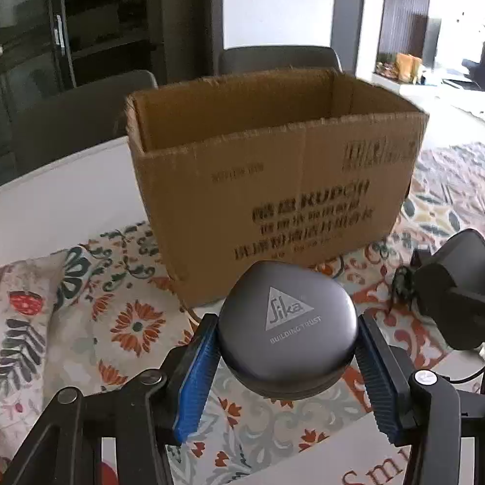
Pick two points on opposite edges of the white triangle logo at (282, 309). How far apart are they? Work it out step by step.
Actual span ≈ 1.4 cm
Endpoints: (267, 308), (306, 312)
Apparent span = √((306 - 267)² + (312 - 308)²) = 39 px
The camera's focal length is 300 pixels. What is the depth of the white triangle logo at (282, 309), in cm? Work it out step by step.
Depth = focal length · actual span / apparent span = 300 · 1.4 / 39 = 10.8 cm
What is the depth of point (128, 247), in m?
0.300
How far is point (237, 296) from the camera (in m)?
0.113
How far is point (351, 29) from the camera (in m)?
2.875
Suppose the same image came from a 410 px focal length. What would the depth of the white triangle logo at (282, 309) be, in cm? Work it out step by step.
Depth = focal length · actual span / apparent span = 410 · 1.4 / 39 = 14.7 cm
